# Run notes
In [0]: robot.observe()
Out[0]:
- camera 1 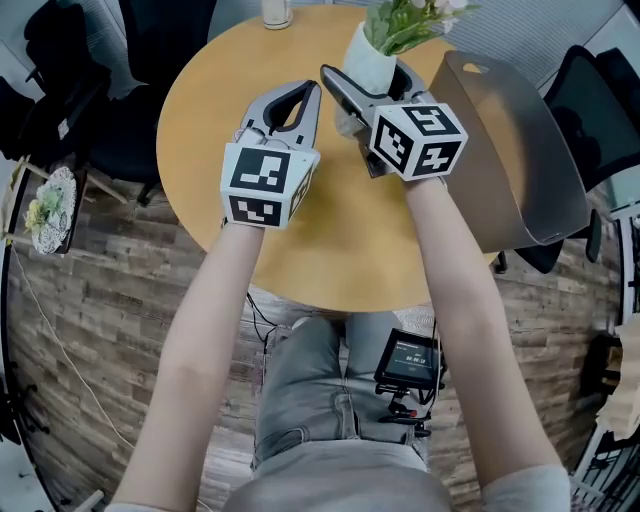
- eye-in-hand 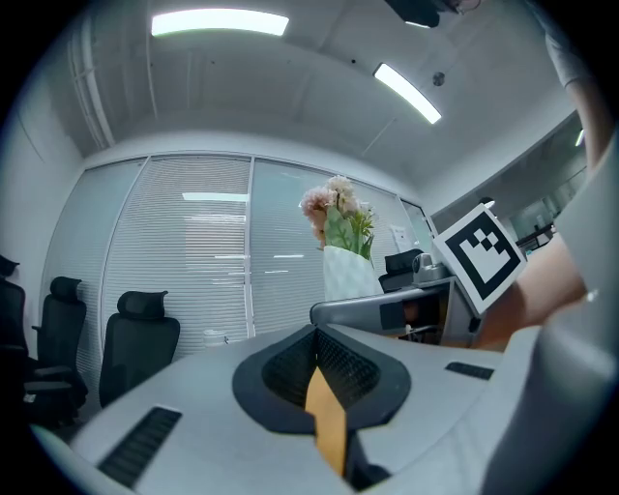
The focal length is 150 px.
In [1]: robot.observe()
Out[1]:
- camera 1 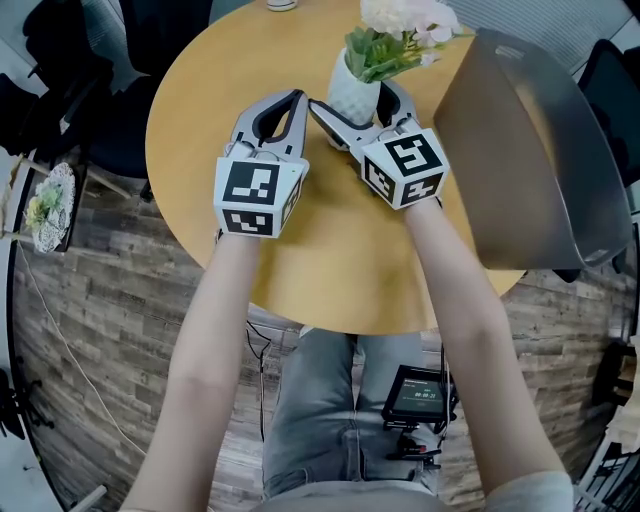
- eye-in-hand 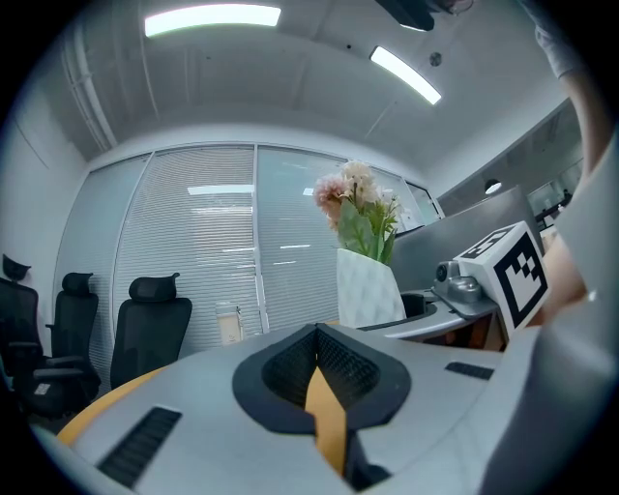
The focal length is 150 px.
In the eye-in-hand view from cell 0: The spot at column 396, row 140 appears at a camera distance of 2.24 m.
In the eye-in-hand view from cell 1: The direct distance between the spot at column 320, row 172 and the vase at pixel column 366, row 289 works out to 1.49 m.
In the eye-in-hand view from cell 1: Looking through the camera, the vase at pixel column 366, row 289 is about 0.12 m away.
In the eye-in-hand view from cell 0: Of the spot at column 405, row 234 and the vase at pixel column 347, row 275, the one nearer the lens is the vase at pixel column 347, row 275.
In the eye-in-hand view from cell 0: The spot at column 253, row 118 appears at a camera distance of 1.54 m.
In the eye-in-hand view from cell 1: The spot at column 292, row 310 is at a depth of 0.86 m.
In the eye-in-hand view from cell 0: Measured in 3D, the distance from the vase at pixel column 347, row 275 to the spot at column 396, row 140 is 3.42 m.
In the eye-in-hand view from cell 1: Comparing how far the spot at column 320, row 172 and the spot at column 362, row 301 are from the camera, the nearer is the spot at column 362, row 301.
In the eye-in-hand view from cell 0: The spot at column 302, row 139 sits 1.70 m from the camera.
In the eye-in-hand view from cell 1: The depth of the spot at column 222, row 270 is 0.80 m.
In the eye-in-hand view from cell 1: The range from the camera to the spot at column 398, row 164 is 2.16 m.
